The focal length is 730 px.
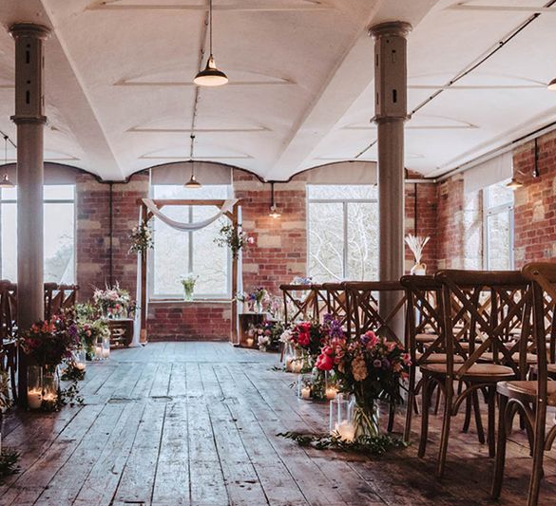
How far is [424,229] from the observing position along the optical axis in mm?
14468

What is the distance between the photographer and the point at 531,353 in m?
4.44

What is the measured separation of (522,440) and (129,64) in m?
5.60

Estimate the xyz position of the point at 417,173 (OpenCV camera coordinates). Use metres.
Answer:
(2.79, -1.59, 14.50)

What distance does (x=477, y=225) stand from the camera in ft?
41.7

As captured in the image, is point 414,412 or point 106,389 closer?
point 414,412

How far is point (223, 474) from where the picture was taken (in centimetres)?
341

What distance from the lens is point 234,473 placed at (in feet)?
11.2

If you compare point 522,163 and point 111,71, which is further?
point 522,163

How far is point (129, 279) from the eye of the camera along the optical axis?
1386 centimetres

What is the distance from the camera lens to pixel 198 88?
911cm

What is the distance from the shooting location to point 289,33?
6.89 metres

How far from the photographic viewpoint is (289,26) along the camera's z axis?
6710 mm

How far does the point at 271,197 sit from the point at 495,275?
1093 centimetres

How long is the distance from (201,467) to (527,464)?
1.62 metres

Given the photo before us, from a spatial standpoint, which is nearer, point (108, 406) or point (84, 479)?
point (84, 479)

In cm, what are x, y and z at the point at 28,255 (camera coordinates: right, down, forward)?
(-201, 2, 589)

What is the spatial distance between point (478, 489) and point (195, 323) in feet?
36.1

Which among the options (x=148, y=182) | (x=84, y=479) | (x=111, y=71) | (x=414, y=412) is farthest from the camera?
(x=148, y=182)

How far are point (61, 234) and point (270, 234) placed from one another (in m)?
4.07

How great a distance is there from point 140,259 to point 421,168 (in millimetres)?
5618

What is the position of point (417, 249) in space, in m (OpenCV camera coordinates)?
(2.72, -0.07, 14.10)

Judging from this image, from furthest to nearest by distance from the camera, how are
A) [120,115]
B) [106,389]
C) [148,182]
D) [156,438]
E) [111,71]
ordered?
[148,182], [120,115], [111,71], [106,389], [156,438]
